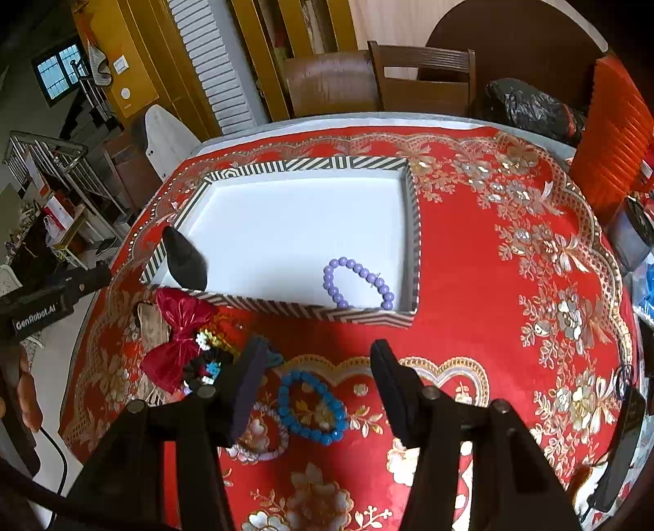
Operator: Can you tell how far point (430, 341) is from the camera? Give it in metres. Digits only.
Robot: 0.200
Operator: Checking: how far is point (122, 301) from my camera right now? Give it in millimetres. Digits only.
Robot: 308
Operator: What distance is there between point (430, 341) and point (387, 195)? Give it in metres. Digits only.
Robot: 0.195
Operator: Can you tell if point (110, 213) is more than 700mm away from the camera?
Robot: yes
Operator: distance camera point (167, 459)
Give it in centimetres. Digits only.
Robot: 17.4
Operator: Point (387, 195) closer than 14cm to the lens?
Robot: no
